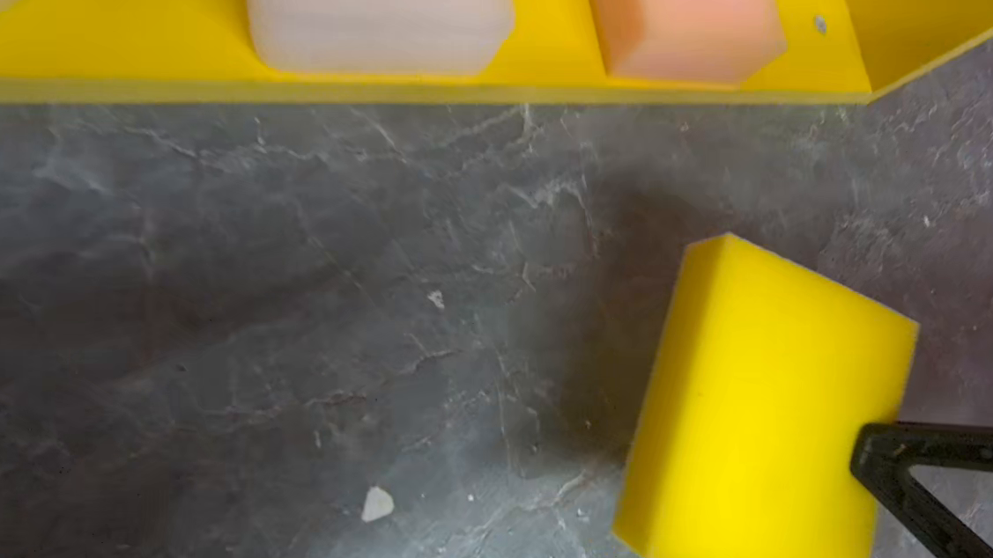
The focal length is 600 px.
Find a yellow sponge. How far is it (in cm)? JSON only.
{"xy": [782, 357], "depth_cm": 16.7}
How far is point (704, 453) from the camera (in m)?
0.158
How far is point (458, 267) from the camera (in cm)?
19.8
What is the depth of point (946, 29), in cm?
28.9
